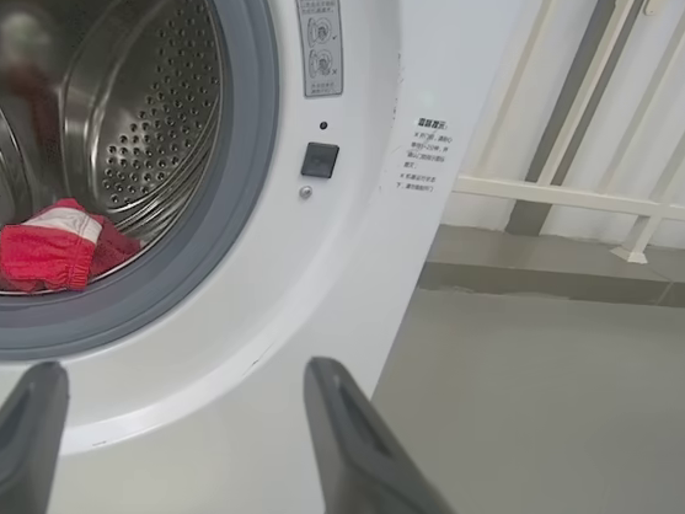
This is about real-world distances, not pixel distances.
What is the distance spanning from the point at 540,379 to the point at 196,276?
3.373ft

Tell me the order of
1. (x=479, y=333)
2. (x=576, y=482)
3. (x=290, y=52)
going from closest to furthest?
(x=290, y=52), (x=576, y=482), (x=479, y=333)

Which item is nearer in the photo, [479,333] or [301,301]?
[301,301]

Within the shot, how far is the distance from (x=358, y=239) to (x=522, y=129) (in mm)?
1434

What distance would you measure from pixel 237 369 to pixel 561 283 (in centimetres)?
144.8

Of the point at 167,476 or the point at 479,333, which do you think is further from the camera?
the point at 479,333

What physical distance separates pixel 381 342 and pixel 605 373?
1.055m

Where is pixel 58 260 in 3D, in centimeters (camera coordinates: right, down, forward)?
(-21.8, 0.0, 43.6)

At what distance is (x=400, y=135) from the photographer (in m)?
0.415

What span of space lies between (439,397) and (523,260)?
29.04 inches

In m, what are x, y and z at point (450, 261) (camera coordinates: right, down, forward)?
(0.255, 0.018, 1.595)

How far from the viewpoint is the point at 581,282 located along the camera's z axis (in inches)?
70.01

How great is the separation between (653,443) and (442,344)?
0.392 metres

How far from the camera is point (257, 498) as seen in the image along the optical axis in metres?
0.519

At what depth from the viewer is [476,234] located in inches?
74.25

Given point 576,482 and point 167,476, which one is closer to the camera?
point 167,476

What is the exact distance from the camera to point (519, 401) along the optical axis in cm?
118.7

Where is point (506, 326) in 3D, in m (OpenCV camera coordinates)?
(0.363, 0.166, 1.498)

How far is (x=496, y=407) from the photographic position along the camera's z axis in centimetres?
114.7

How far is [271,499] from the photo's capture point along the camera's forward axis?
1.724 feet

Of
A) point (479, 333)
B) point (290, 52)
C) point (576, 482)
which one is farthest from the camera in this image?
point (479, 333)

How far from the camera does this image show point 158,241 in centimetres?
43.3

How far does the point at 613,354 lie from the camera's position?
1504 mm
